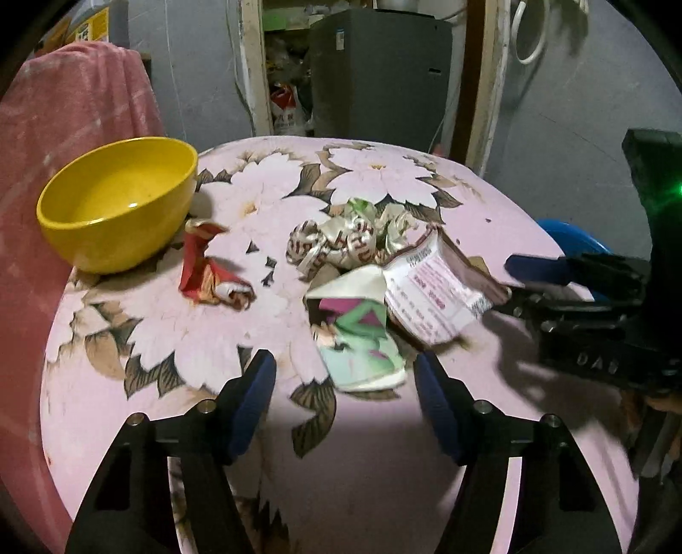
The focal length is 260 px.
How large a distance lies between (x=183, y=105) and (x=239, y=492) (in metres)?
0.66

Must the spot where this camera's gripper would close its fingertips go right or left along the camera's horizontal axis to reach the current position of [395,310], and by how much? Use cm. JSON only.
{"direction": "right", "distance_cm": 2.8}

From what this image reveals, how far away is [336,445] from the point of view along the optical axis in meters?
0.09

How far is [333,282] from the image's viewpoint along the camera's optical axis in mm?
130

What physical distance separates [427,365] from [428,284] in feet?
0.14

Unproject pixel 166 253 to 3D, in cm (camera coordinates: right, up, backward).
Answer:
(-12.9, 2.4, -16.0)

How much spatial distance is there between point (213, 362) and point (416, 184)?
214 millimetres

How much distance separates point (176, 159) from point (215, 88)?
0.42 meters

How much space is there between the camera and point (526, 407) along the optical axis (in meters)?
0.10

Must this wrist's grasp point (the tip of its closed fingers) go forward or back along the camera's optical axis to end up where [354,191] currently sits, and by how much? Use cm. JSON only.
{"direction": "forward", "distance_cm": 7.8}

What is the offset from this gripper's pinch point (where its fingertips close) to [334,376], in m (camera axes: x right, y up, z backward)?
(-0.003, -0.005, 0.018)

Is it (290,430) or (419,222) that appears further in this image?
(419,222)

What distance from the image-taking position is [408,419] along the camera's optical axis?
102mm

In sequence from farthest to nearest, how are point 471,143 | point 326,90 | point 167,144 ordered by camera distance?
point 326,90 → point 471,143 → point 167,144

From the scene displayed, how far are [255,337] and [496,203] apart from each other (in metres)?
0.26

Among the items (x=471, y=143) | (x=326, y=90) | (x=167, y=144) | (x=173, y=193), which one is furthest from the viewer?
(x=326, y=90)

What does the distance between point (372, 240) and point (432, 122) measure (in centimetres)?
117.3

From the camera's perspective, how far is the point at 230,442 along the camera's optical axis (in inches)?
2.46

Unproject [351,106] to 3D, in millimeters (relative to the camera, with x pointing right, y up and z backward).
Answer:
(36, 703, -842)

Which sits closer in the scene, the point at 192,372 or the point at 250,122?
the point at 192,372

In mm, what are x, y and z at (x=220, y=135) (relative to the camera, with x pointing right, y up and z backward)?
(-284, 353, -487)

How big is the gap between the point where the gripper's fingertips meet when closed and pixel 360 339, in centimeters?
1.3

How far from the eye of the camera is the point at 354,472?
0.09m

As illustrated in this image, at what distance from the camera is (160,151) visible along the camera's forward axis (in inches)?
6.72

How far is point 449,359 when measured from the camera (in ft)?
0.42

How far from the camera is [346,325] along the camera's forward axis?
0.429 feet

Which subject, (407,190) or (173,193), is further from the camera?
(407,190)
